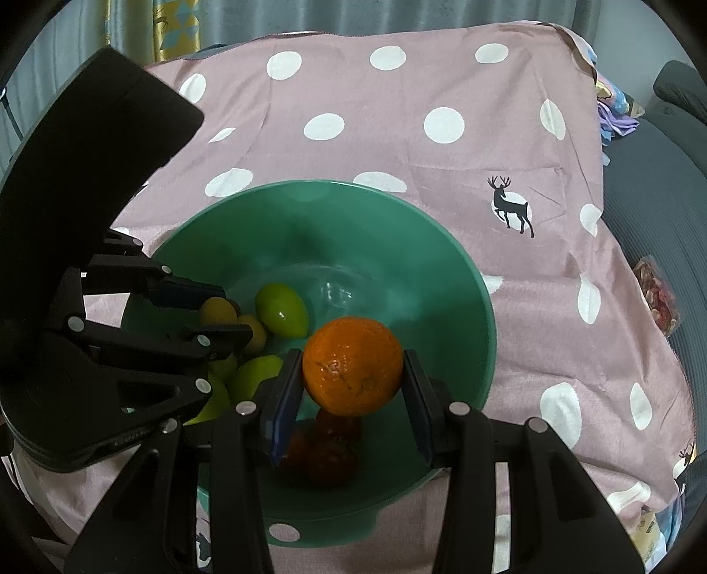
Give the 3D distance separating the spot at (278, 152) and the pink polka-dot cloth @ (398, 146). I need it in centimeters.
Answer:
Around 18.7 centimeters, point to point.
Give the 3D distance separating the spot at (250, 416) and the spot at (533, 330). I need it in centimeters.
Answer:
Around 25.8 centimeters, point to point.
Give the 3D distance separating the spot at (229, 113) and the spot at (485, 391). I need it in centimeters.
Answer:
Around 58.2 centimeters, point to point.
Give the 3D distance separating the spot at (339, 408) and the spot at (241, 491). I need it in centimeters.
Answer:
Around 5.7 centimeters, point to point.
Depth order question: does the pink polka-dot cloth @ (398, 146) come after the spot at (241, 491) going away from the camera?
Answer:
Yes.
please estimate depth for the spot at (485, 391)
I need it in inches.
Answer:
It's roughly 3.9 inches from the lens.
